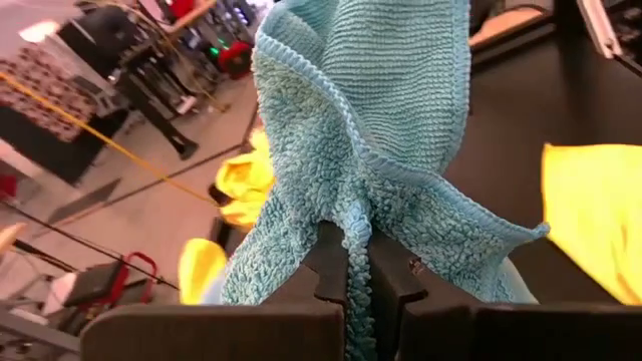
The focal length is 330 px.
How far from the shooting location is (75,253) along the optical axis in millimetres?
3277

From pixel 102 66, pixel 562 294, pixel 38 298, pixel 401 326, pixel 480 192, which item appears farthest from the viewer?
pixel 102 66

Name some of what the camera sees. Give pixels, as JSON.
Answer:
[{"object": "teal towel", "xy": [362, 119]}]

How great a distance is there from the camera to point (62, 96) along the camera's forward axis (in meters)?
5.04

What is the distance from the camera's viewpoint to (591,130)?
41.4cm

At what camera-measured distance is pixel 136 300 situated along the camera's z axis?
206.1cm

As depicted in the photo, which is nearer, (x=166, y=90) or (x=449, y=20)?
(x=449, y=20)

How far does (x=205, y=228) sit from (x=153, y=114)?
1.74 m

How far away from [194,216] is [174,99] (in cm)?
258.7

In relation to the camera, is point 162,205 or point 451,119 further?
point 162,205

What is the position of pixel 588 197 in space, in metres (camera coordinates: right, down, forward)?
(0.289, 0.015, 0.351)

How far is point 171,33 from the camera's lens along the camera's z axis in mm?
4163

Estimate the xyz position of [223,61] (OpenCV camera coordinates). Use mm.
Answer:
(-1359, -1652, 4382)

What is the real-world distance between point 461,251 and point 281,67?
0.08 metres

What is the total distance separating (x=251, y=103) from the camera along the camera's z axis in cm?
361.9

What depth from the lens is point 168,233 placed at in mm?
2619

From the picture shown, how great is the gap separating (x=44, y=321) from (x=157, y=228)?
3.063 feet

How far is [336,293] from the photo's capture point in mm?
61
